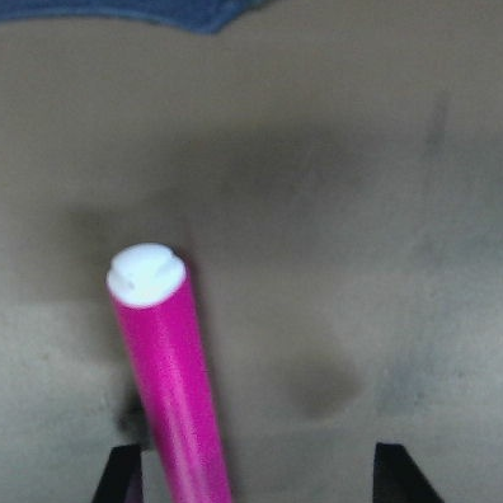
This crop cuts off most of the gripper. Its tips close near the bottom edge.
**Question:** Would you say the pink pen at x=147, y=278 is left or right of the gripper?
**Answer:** The lateral correction needed for the pink pen at x=147, y=278 is to the left.

